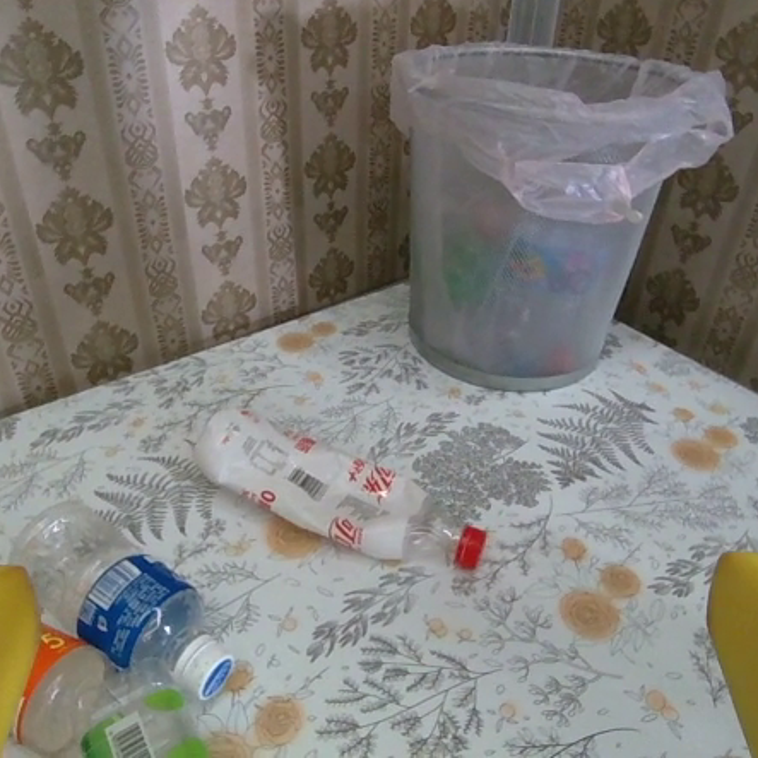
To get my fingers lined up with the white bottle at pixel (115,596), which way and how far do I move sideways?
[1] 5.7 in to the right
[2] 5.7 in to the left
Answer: 2
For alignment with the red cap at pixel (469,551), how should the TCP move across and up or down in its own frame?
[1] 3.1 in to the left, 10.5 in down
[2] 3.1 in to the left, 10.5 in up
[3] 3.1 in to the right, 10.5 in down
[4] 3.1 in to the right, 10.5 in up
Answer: 3
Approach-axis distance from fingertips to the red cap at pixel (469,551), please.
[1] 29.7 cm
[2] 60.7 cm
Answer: 1
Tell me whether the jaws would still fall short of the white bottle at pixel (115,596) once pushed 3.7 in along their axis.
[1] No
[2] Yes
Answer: 2
